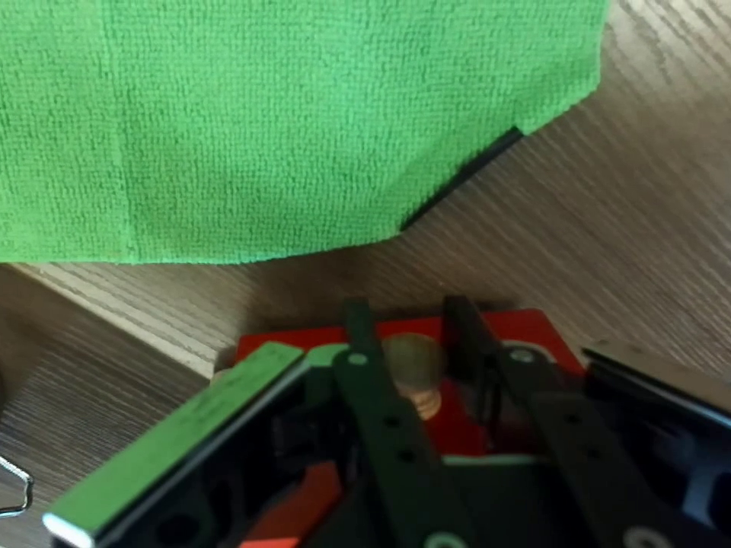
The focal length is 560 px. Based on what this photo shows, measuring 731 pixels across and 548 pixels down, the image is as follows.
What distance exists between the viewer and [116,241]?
19.4 cm

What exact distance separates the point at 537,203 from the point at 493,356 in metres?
0.092

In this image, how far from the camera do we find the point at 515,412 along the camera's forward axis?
0.334 feet

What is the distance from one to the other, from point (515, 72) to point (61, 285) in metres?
0.178

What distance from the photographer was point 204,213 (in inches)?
7.61

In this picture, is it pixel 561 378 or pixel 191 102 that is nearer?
pixel 561 378

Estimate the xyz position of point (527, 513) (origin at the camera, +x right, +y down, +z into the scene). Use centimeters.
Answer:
(2.4, 3.6, 8.6)

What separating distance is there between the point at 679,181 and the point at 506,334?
0.270 ft

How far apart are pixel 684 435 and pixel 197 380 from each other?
181mm

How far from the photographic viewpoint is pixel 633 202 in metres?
0.208

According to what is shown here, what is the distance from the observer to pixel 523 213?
0.207 metres

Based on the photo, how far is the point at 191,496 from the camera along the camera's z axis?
0.086 meters

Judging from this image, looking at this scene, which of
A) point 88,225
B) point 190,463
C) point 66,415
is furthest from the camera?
point 66,415

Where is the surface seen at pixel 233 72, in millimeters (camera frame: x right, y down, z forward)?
(-41, -63, 172)

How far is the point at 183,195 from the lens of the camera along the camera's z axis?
18.9 cm

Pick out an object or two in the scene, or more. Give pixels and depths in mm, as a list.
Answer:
- round wooden knob [414, 361]: 127 mm

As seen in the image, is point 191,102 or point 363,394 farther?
point 191,102

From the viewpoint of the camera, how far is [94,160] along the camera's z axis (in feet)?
0.591
